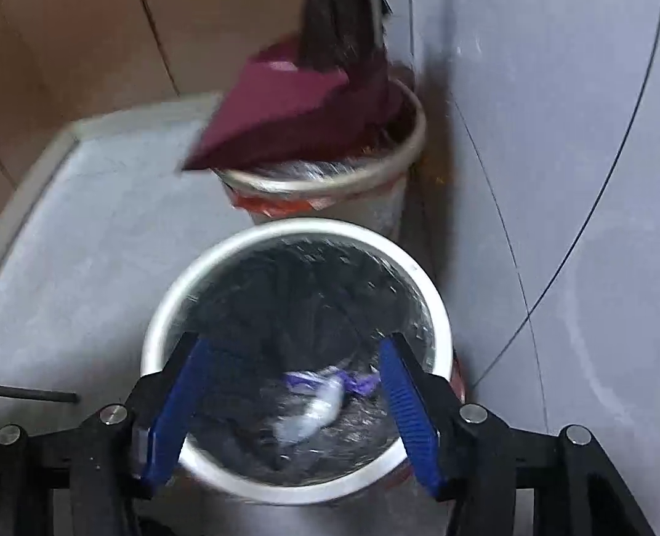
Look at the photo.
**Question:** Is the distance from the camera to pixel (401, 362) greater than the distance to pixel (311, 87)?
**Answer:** Nope

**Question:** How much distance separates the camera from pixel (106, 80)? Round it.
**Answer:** 86cm

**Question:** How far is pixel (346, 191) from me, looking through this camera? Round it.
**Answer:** 38cm

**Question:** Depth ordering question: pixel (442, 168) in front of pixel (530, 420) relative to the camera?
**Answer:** Nope

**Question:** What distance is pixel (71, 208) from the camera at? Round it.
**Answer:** 84cm

